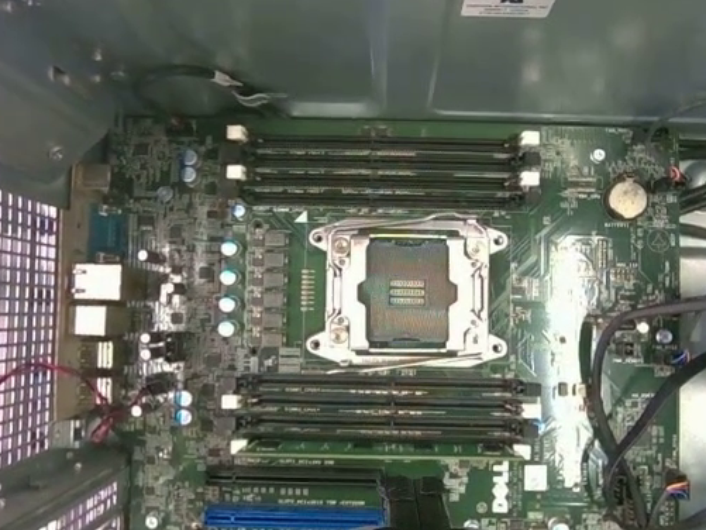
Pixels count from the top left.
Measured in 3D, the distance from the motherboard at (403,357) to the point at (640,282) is 131 mm.
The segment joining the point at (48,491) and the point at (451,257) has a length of 212 mm.
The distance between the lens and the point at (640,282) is 283 mm.
